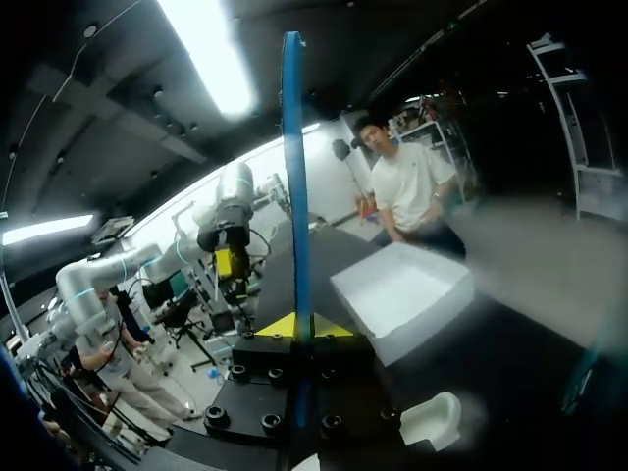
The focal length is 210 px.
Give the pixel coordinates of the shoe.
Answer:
(433, 421)

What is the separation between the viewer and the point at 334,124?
4.539 m

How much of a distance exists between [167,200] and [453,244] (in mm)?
5619

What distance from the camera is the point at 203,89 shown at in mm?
2240

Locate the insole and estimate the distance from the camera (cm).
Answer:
(294, 177), 8.3 cm

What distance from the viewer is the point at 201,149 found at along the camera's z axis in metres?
4.037

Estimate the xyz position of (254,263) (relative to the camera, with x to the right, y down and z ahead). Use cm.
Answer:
(-108.5, 52.3, 414.9)

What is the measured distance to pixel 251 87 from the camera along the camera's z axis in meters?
2.953

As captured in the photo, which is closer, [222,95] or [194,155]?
[222,95]

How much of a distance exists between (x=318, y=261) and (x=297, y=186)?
1.152m

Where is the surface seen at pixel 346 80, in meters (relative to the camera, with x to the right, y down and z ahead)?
(0.887, -3.537, 3.632)

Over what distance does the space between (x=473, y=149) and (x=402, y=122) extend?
1.371 metres

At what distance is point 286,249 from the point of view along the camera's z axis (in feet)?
6.136

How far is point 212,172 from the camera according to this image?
4437mm

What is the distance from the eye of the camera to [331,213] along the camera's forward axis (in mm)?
4877

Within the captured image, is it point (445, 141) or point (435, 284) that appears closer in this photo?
point (435, 284)

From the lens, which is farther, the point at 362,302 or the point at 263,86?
the point at 263,86

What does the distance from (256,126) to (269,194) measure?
369.7cm

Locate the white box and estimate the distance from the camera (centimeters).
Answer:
[402,294], 57.9 centimeters

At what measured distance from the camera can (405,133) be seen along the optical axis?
309.9cm
